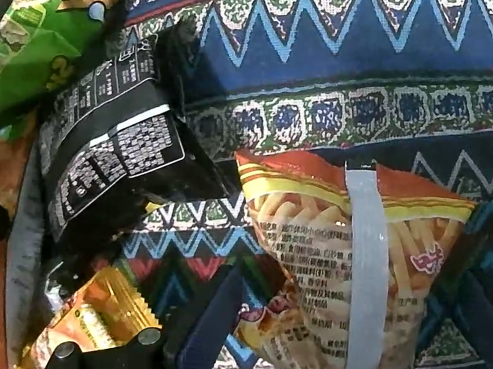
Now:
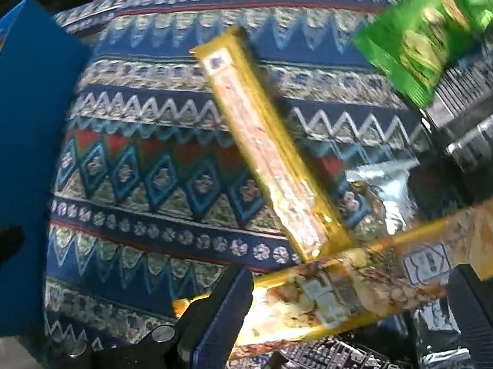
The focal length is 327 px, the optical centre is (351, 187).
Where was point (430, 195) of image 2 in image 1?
hidden
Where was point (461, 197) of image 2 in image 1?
hidden
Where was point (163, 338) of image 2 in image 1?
on the gripper
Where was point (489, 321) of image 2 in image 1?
on the gripper
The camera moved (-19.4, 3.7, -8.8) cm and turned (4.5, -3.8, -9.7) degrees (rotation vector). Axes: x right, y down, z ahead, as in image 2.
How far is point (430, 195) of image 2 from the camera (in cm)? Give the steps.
Match in image 1: hidden, so can't triangulate
Estimated depth ≈ 22.8 cm
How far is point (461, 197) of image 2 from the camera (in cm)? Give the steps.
Match in image 1: hidden, so can't triangulate
Estimated depth ≈ 22.7 cm
